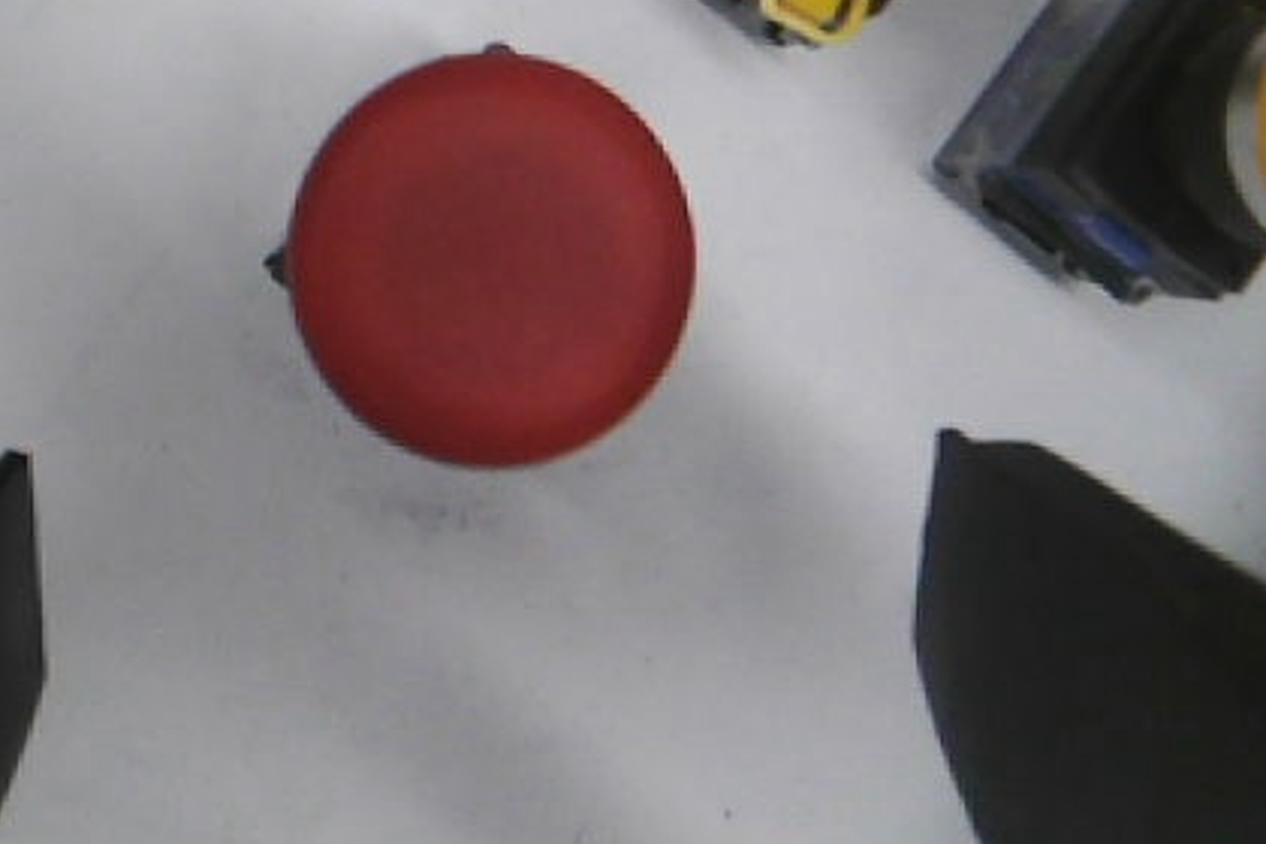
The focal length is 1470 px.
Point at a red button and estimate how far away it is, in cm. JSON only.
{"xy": [492, 257], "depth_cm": 13.5}
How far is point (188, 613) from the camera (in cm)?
20.6
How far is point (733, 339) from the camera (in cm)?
21.4
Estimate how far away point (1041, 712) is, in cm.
9.7
